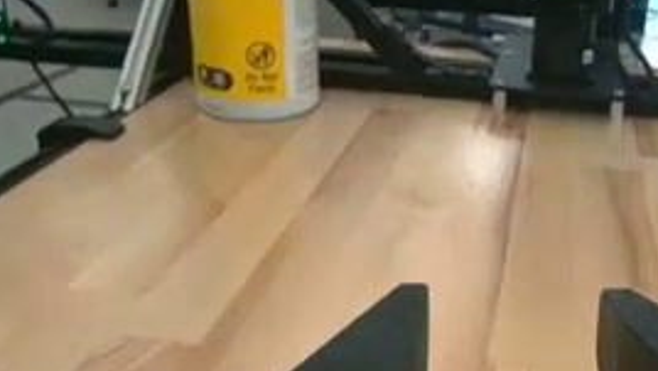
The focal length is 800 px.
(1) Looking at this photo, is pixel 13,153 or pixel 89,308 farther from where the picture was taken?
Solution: pixel 13,153
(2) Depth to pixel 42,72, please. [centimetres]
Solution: 83
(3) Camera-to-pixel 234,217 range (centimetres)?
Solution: 52
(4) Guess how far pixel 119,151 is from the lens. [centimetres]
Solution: 63
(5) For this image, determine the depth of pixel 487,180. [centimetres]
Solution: 57
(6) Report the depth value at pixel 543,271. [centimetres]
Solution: 45
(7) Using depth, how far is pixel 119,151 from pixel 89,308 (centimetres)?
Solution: 22
